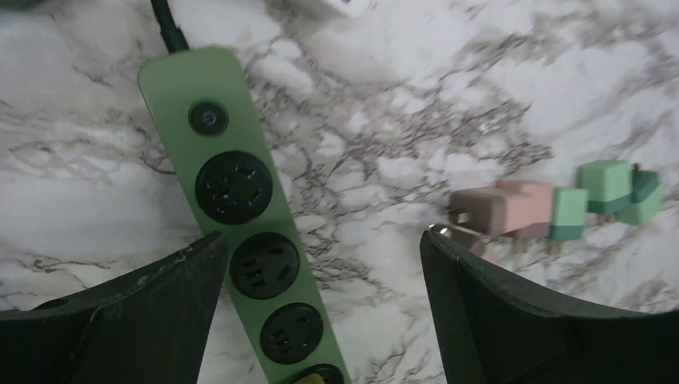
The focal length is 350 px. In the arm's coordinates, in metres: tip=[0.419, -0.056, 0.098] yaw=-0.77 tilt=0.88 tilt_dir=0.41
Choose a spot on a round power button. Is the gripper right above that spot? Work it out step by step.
Round power button: at (208, 118)
Spot straight below the gripper: (295, 225)
Error right in the image ≈ -0.042 m
Error up in the image ≈ 0.054 m
Image right, in the arm's axes = (cos(yaw), sin(yaw)) = (cos(-0.77), sin(-0.77)) = (0.718, -0.696)
Image up, in the arm's axes = (-sin(yaw), cos(yaw)) = (0.696, 0.718)
Move = error right × image right + error up × image up = -0.042 × (0.718, -0.696) + 0.054 × (0.696, 0.718) = (0.007, 0.068) m
New position = tip + move = (0.419, -0.056) + (0.007, 0.068) = (0.426, 0.012) m
Length of the move = √(0.007² + 0.068²) = 0.068 m
Lined up (within 0.02 m)? 0.068 ≥ 0.02, so no
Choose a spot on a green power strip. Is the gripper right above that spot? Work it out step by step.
Green power strip: at (194, 88)
Spot straight below the gripper: (295, 225)
Error right in the image ≈ -0.048 m
Error up in the image ≈ 0.067 m
Image right, in the arm's axes = (cos(yaw), sin(yaw)) = (cos(-0.77), sin(-0.77)) = (0.718, -0.696)
Image up, in the arm's axes = (-sin(yaw), cos(yaw)) = (0.696, 0.718)
Move = error right × image right + error up × image up = -0.048 × (0.718, -0.696) + 0.067 × (0.696, 0.718) = (0.012, 0.082) m
New position = tip + move = (0.419, -0.056) + (0.012, 0.082) = (0.431, 0.026) m
Length of the move = √(0.012² + 0.082²) = 0.083 m
Lined up (within 0.02 m)? 0.083 ≥ 0.02, so no
